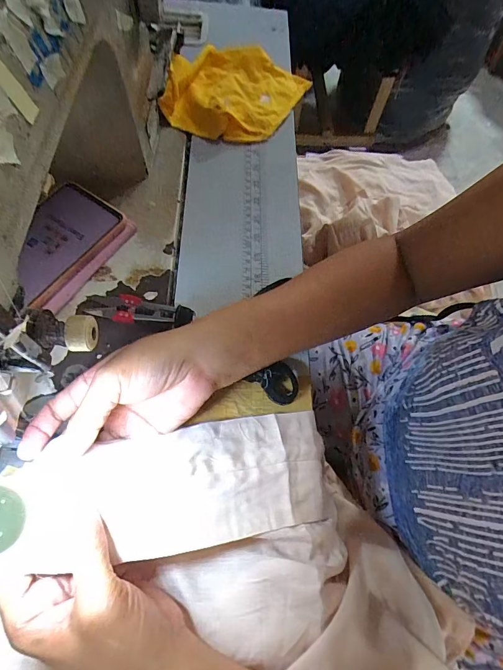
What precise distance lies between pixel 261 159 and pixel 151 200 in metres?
0.140

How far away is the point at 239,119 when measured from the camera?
1.491 feet

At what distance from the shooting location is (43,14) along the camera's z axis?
7.81 inches

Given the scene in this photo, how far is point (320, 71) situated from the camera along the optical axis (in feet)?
3.866

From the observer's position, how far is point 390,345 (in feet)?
1.496

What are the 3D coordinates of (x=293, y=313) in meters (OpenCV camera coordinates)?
(0.031, -0.016, 0.281)

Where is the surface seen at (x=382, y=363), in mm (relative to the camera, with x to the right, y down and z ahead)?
(154, 34, 444)

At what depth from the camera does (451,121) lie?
5.448ft

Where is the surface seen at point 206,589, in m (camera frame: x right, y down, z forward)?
(-0.029, 0.166, 0.247)

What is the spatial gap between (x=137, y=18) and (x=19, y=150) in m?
0.266

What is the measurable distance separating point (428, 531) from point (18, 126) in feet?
1.182

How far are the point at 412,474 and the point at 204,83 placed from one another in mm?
507

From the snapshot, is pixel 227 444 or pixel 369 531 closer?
pixel 227 444

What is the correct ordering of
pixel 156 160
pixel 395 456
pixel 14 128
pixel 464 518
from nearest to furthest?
pixel 14 128
pixel 464 518
pixel 395 456
pixel 156 160

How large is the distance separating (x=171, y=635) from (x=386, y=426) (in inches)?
10.41

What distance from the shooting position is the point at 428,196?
0.741 metres

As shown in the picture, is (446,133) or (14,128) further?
(446,133)

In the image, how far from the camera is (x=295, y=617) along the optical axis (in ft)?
0.804

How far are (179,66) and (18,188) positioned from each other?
0.412 meters

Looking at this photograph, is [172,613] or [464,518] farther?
[464,518]

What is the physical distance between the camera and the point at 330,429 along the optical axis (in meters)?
0.445

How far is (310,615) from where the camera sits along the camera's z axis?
24.6 cm

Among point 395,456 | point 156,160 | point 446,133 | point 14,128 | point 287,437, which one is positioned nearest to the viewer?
point 14,128
